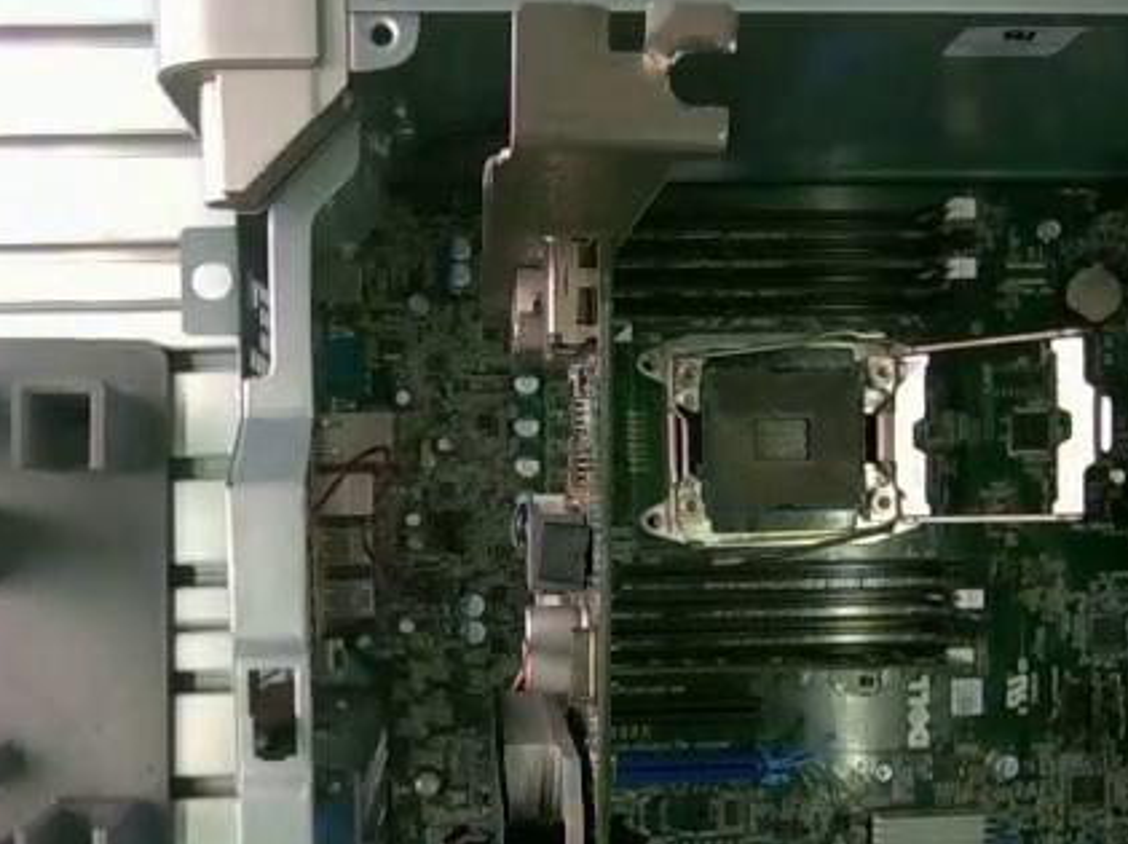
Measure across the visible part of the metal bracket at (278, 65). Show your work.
Actual size: about 4.1 cm
Endpoints: (159, 65), (346, 65)
Size in the image = 346 - 159 = 187 px
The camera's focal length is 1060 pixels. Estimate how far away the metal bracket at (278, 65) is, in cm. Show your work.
Distance from the camera = focal length * actual size / size in the image = 1060 * 4.1 / 187 = 23.2 cm
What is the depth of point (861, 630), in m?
0.379
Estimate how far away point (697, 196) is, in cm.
37.4
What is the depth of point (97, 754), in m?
0.392
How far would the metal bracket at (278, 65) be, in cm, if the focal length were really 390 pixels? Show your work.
Distance from the camera = focal length * actual size / size in the image = 390 * 4.1 / 187 = 8.6 cm
